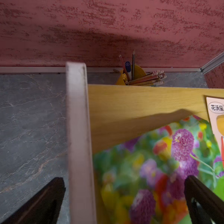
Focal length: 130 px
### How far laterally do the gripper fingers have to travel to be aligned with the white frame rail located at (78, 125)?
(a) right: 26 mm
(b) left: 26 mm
b

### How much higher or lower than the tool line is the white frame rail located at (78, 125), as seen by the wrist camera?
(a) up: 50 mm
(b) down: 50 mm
a

